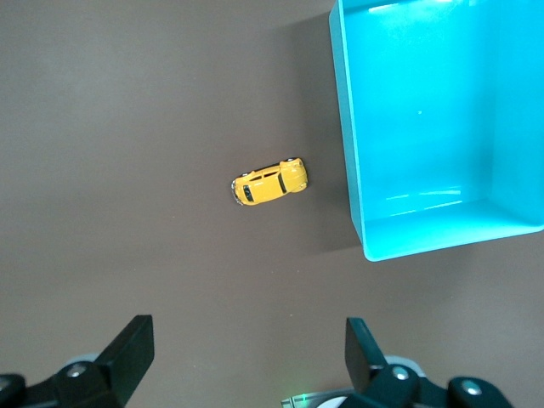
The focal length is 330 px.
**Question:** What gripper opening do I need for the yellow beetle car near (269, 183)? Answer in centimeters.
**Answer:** Approximately 4.7 centimeters

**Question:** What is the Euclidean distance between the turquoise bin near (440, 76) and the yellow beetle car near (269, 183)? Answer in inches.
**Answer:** Approximately 10.8 inches

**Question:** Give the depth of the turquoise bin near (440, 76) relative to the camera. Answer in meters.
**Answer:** Approximately 0.445 meters

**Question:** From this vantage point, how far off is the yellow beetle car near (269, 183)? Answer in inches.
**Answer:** Approximately 17.9 inches

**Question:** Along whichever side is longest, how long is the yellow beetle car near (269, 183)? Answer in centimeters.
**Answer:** Approximately 11.0 centimeters

